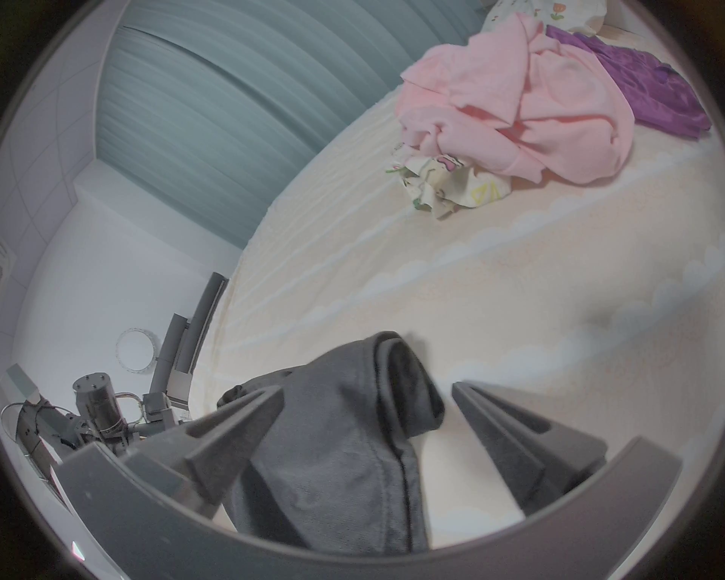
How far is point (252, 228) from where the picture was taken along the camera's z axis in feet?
6.649

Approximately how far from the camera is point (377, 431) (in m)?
0.091

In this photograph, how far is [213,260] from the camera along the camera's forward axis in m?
2.023

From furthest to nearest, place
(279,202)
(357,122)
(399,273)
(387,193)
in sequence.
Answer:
(279,202)
(357,122)
(387,193)
(399,273)

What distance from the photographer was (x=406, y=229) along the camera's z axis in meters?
0.170

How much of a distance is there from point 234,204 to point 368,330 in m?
2.274

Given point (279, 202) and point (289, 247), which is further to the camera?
point (279, 202)

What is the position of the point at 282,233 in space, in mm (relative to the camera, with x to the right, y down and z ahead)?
(-224, -161, 520)

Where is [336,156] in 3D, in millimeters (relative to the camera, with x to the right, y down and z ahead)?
(-86, -446, 573)

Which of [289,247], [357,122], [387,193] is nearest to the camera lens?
[387,193]

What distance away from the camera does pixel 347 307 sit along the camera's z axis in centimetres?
17.9

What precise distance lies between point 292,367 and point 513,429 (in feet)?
0.651

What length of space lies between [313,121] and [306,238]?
4.348ft

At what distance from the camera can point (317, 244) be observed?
297 mm

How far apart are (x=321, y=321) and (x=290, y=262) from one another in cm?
19.5

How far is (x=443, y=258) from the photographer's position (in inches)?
5.15

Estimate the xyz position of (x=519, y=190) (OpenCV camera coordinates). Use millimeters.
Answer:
(113, -72, 107)

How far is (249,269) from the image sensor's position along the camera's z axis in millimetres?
663

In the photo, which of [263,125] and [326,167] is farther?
[263,125]

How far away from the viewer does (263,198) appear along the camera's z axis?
168.1 cm

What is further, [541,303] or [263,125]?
[263,125]

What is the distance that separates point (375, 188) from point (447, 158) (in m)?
0.152

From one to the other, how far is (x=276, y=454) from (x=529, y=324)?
20.1 cm
